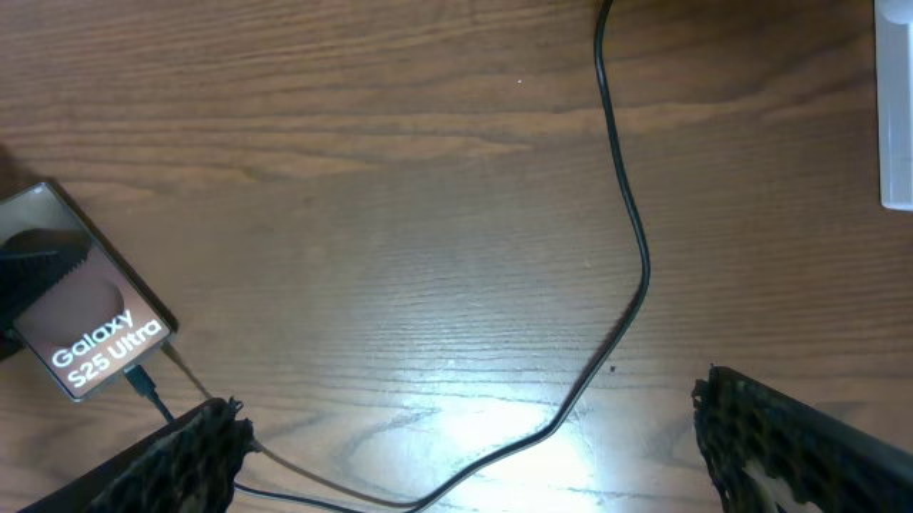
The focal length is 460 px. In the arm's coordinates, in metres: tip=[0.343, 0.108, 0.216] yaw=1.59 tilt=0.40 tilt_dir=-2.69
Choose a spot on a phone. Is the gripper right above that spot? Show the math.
Phone: at (96, 322)
Where the gripper would land: (511, 283)
Error right in the picture: about -0.328 m
Error up in the picture: about -0.039 m
Picture right, in the arm's axes = (cos(yaw), sin(yaw)) = (cos(1.59), sin(1.59)) = (-0.019, 1.000)
Picture up, in the arm's axes = (-sin(yaw), cos(yaw)) = (-1.000, -0.019)
Move = error right * picture right + error up * picture up = -0.328 * (-0.019, 1.000) + (-0.039) * (-1.000, -0.019) = (0.045, -0.327) m
Target = tip + move = (0.343, 0.108) + (0.045, -0.327) = (0.388, -0.219) m
Length of the move = sqrt(0.045^2 + (-0.327)^2) = 0.330 m
Lined up (within 0.02 m)? 0.330 >= 0.02, so no
